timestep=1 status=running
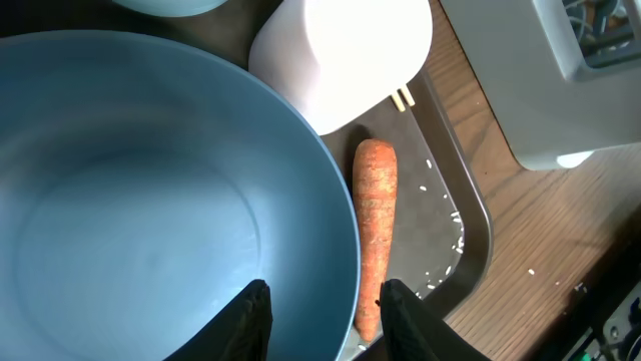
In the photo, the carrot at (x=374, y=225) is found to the right of the gripper.
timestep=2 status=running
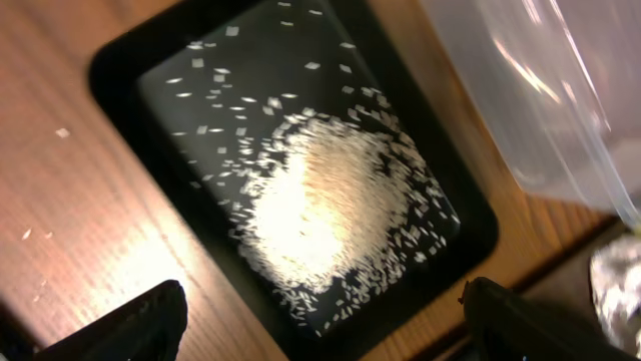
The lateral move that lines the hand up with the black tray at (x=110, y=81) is 14.1 centimeters to the left.
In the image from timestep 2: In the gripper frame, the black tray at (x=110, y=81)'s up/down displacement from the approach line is 3.7 centimeters up.
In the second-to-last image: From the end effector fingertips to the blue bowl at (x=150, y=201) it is 12.0 centimeters.
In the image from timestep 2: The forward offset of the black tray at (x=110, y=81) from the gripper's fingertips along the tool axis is 15.2 centimeters.
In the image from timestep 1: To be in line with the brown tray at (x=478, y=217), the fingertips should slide 11.4 centimeters to the right.
